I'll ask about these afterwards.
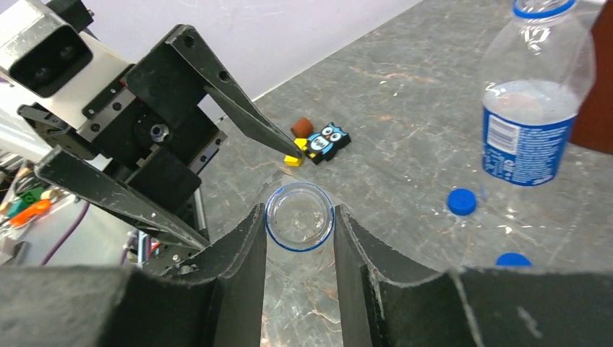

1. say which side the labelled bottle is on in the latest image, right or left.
Right
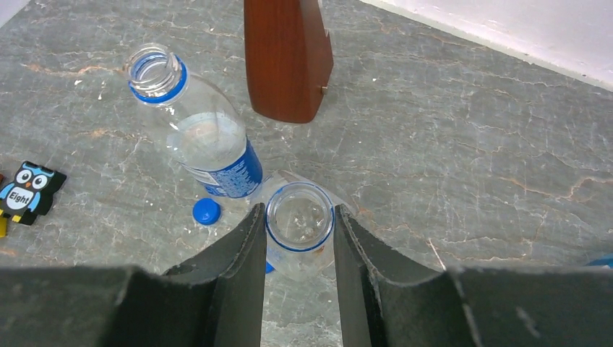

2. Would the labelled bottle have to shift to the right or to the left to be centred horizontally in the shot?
Right
